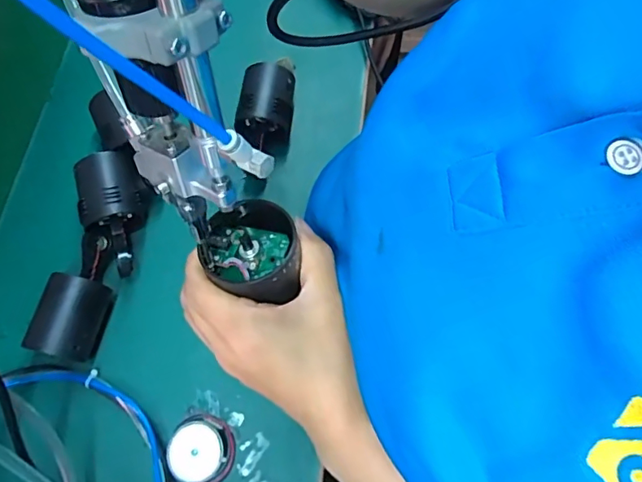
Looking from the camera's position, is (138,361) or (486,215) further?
(138,361)

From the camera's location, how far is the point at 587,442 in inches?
5.98

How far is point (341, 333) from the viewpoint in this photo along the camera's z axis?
0.903 ft

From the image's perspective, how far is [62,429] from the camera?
44.0 cm

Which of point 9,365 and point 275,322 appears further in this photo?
point 9,365

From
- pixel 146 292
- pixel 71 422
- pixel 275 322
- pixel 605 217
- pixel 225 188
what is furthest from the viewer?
pixel 146 292

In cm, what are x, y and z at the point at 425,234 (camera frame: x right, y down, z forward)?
(3.8, -0.4, 19.7)

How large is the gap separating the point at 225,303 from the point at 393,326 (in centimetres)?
10.4

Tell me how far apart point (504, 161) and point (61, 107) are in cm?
50.4

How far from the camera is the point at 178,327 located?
49.5 cm

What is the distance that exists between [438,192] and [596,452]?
0.297ft

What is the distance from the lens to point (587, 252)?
154 millimetres

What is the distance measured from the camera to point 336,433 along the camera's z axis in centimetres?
27.9

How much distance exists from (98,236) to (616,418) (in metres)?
0.434

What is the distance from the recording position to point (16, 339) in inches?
18.21

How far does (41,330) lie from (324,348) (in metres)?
0.278

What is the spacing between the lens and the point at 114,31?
15.9cm

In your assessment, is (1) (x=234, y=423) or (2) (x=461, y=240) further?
(1) (x=234, y=423)

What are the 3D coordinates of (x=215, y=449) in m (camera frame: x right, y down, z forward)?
(-0.086, 0.162, 0.426)

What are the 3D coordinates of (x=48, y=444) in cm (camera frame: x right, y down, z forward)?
(-20.2, 14.7, 38.6)

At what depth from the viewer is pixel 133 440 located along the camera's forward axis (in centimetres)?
45.6

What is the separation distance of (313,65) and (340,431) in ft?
1.220

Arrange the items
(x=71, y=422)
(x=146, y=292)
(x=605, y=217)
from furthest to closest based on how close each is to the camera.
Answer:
(x=146, y=292)
(x=71, y=422)
(x=605, y=217)
